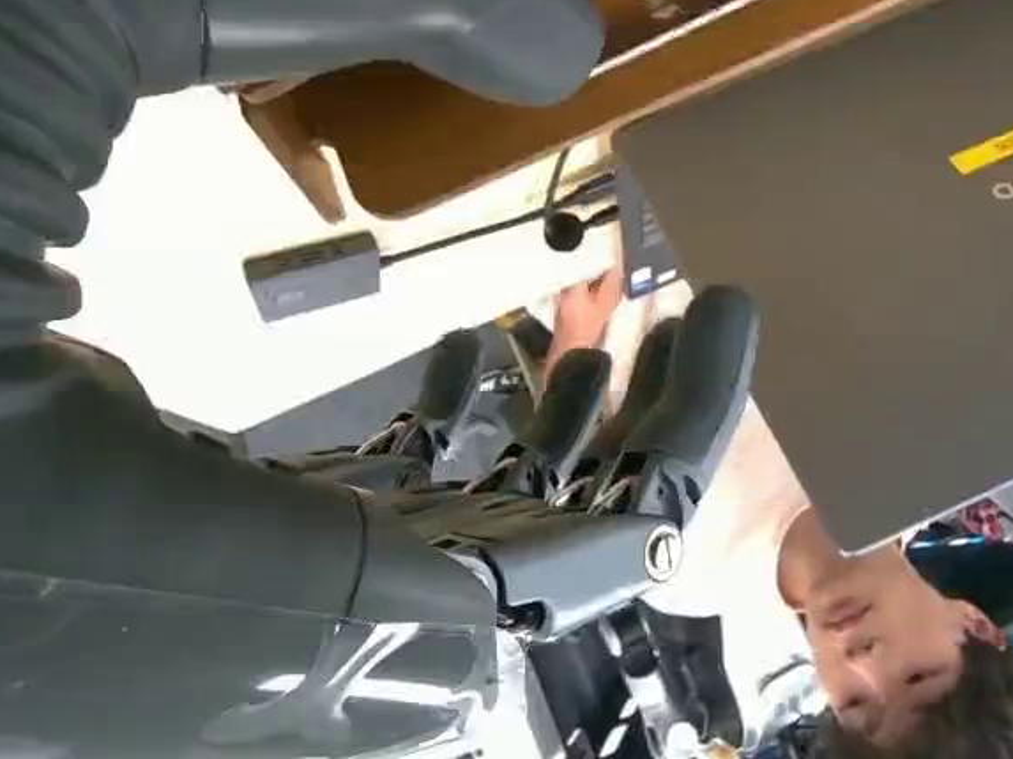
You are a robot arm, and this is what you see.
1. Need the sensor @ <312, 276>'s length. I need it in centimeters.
About 7.0 cm, I think.
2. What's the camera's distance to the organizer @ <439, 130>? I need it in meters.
0.166 m or so.
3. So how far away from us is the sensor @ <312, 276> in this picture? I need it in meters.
The sensor @ <312, 276> sits about 0.419 m away.
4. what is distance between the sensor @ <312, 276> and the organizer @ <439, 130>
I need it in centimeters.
Around 28.2 cm.
